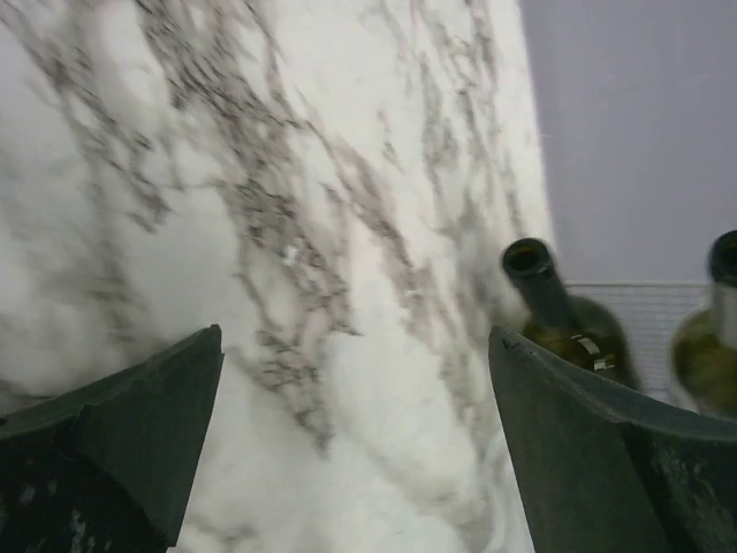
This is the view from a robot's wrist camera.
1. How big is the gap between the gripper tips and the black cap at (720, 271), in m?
about 0.176 meters
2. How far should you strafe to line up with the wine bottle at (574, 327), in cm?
14.1 centimeters to the right
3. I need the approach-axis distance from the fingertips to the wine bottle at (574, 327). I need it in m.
about 0.087 meters
